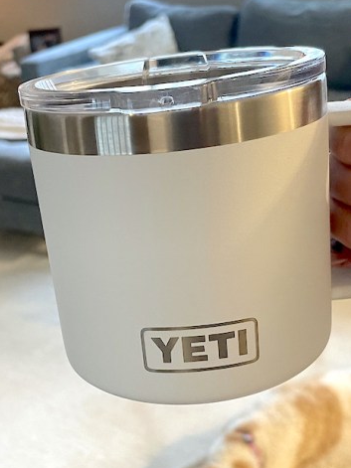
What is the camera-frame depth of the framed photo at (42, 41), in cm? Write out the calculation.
Opposite edges: (28, 41), (62, 37)
Real size parallel to the image plane ~ 20.2 cm
Size in pixels = sqrt((62 - 28)**2 + (41 - 37)**2) = 34 px
Focal length ~ 700 px
Depth = focal length * real size / size in pixels = 700 * 20.2 / 34 = 415.9 cm
